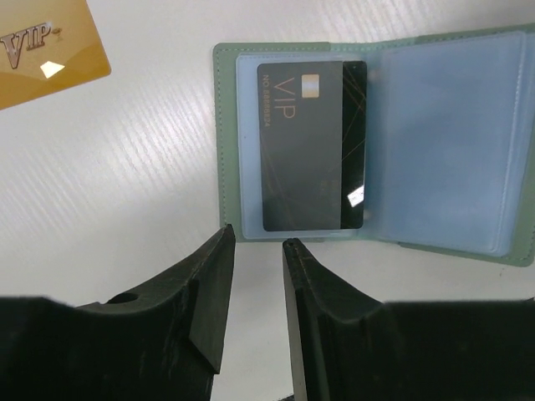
(1) I need the width of the black VIP card located at <313, 102>. Give it in cm.
Solution: 5 centimeters
(2) How long is the black VIP card located at <313, 102> at its longest point? Give it in cm.
Solution: 9 centimeters
(3) What's the camera's distance to the black VIP card located at <313, 102>? Give it in cm.
Solution: 17 centimeters
